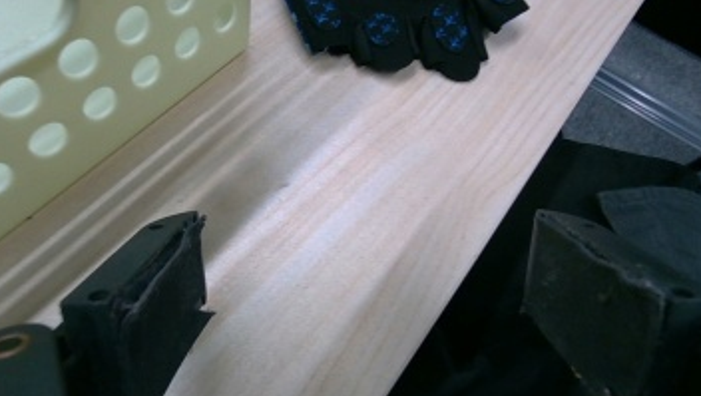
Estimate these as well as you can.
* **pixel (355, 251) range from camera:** 4.9 in.
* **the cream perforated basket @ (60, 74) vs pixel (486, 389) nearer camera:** The cream perforated basket @ (60, 74).
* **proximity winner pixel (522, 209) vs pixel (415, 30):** Pixel (415, 30).
